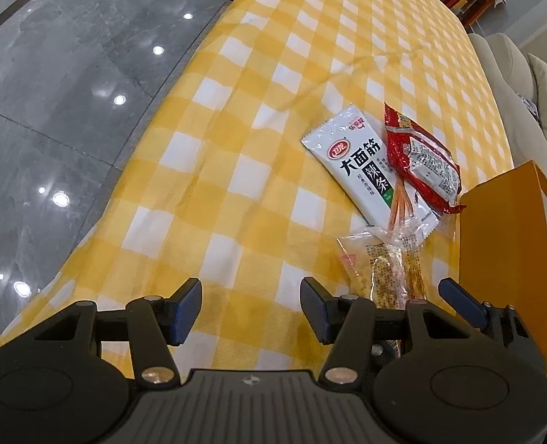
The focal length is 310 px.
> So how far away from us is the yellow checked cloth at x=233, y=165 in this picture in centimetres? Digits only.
22
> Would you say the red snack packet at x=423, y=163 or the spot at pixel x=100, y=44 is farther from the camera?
spot at pixel x=100, y=44
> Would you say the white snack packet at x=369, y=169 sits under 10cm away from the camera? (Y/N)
N
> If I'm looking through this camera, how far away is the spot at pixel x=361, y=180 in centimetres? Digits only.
25
